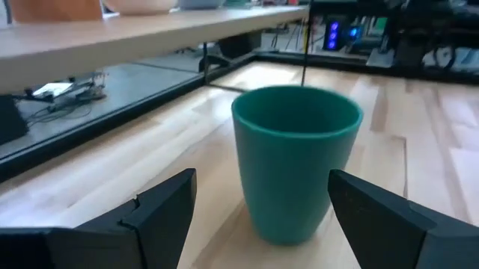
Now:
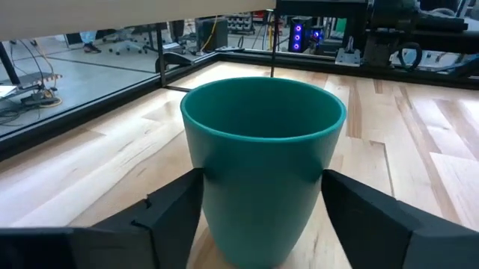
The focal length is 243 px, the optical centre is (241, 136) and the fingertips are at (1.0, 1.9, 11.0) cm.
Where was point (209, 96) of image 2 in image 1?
[251, 100]
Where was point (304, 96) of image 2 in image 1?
[327, 102]
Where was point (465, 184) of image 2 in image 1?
[478, 176]
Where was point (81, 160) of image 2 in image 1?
[145, 141]
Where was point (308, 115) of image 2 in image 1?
[330, 117]
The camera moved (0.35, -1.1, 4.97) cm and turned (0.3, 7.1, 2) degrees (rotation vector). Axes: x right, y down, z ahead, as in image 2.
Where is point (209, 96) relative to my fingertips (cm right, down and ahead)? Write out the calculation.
Match in image 1: (251, 100)
Lens distortion: small, but the parallax is too slight for a reliable depth
Depth by eye ≈ 14.0 cm
Right of the camera = (x − centre x) × depth / focal length = (209 − 241) × 14.0 / 243 = -1.8 cm
Down from the camera = (y − centre y) × depth / focal length = (96 − 136) × 14.0 / 243 = -2.3 cm
From the fingertips = (right, down, depth) − fingertips = (-1.8, -2.3, 14.0) − (1.0, 1.9, 11.0) = (-2.8, -4.2, 3.0) cm
Between the fingers? no
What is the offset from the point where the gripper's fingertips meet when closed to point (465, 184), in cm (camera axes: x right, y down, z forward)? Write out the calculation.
Match in image 1: (478, 176)
Lens distortion: small
Corrected for the turn = (478, 176) rotated by (-0.3, -7.1, -2) degrees = (427, 166)
Disparity in x = 427 − 465 = -38 px
Pixels from centre = 427 − 241 = 186 px
Depth = (focal length × move right − pixels from centre × move ahead) / disparity = (243 × 0.35 − 186 × 4.97) / (-38) = (85.05 − 924.42) / (-38) = -839.37 / (-38) = 22.1 cm
Right of the camera ≈ 20.6 cm
Down from the camera ≈ 4.4 cm
From the fingertips = (right, down, depth) − fingertips = (20.6, 4.4, 22.1) − (1.0, 1.9, 11.0) = (19.6, 2.5, 11.1) cm
Between the fingers? no
